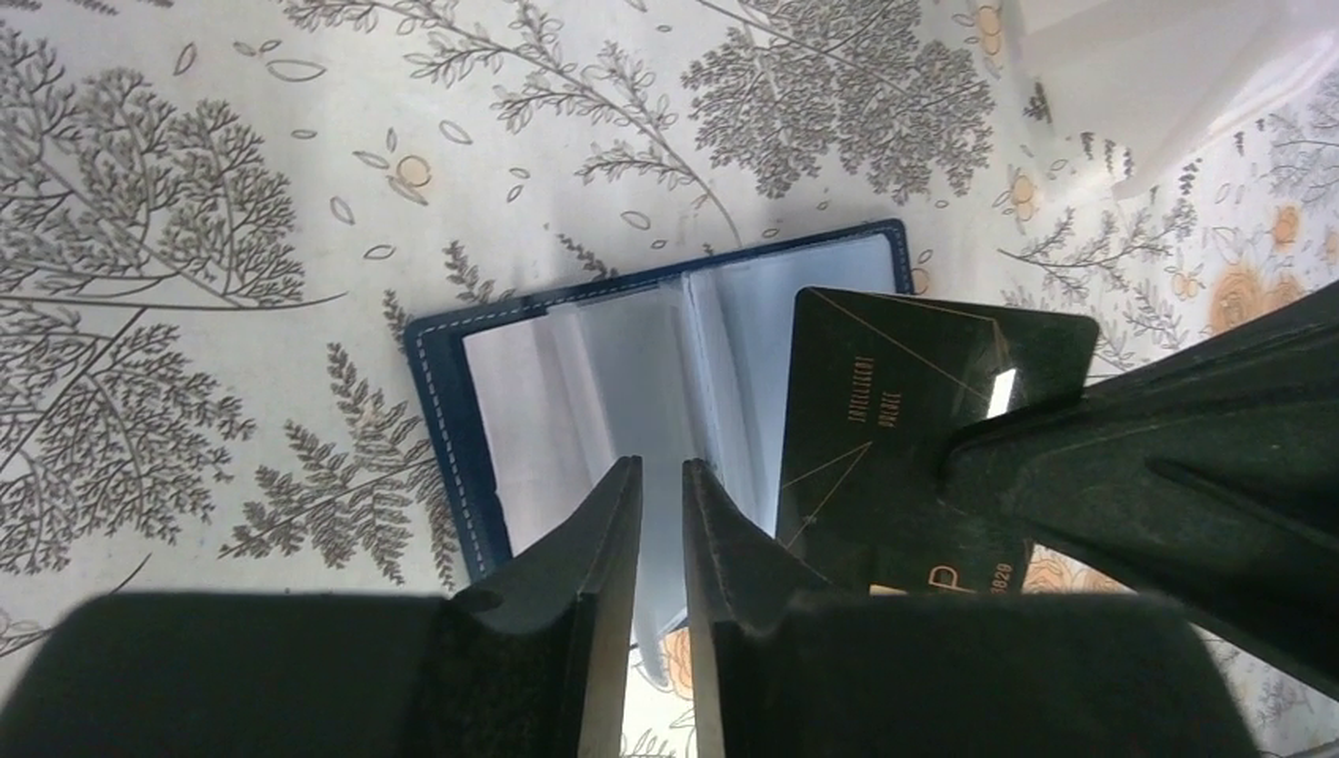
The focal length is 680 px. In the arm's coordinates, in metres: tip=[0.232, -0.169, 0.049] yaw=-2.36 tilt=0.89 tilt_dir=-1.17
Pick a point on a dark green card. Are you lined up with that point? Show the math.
Dark green card: pixel (913, 367)
Going straight down, the gripper lands at: (599, 443)
Offset right in the picture ≈ 0.039 m
Offset up in the picture ≈ 0.023 m
Picture right, in the arm's axes = (cos(yaw), sin(yaw)) = (cos(-2.36), sin(-2.36)) = (-0.710, -0.704)
Picture up, in the arm's axes = (-sin(yaw), cos(yaw)) = (0.704, -0.710)
Move = offset right × picture right + offset up × picture up = 0.039 × (-0.710, -0.704) + 0.023 × (0.704, -0.710) = (-0.011, -0.044) m
New position = tip + move = (0.232, -0.169) + (-0.011, -0.044) = (0.221, -0.213) m
Distance to move = √((-0.011)² + (-0.044)²) = 0.045 m
Lined up (within 0.02 m)? 0.045 ≥ 0.02, so no
